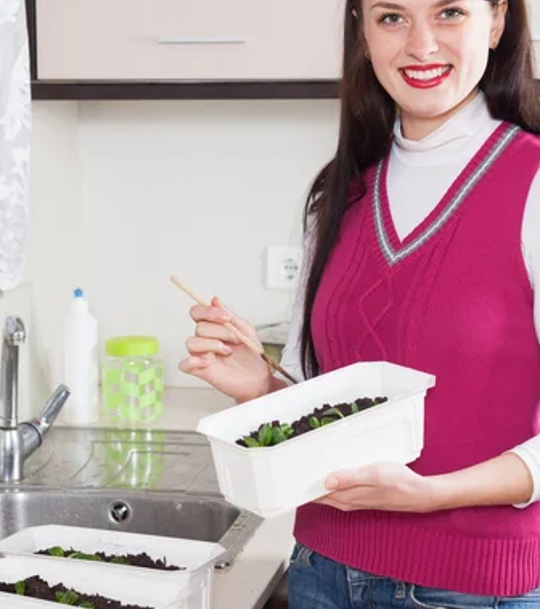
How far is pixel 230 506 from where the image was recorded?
2.14 meters

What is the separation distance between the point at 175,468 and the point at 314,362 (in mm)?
625

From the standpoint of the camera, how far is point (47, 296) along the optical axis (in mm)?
2710

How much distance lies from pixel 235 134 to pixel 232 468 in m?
1.42

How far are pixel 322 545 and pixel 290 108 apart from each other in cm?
134

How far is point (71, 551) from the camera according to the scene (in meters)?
1.66

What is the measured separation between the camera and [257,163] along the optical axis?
2835 millimetres

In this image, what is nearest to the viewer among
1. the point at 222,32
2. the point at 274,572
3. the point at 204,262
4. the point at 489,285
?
the point at 489,285

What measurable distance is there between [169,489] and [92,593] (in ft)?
2.10

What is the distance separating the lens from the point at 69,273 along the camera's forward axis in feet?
9.30

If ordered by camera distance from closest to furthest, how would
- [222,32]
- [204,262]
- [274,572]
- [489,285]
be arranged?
[489,285] → [274,572] → [222,32] → [204,262]

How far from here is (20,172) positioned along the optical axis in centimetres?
220

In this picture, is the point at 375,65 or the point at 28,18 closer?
the point at 375,65

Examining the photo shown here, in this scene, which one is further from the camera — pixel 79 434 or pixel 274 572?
pixel 79 434

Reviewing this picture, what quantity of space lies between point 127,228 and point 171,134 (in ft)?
0.71

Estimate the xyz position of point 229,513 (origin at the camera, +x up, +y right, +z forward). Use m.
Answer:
(-0.32, -0.06, 2.15)

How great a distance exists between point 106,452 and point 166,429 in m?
0.13

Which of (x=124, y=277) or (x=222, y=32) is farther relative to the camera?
(x=124, y=277)

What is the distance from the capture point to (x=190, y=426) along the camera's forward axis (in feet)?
8.50

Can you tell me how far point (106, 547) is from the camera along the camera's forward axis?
1703 millimetres

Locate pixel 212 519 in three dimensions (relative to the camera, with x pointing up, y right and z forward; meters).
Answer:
(-0.33, -0.09, 2.16)

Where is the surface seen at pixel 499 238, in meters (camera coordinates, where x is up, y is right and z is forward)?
(0.07, 0.25, 1.56)

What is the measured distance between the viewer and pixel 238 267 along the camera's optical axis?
286 cm
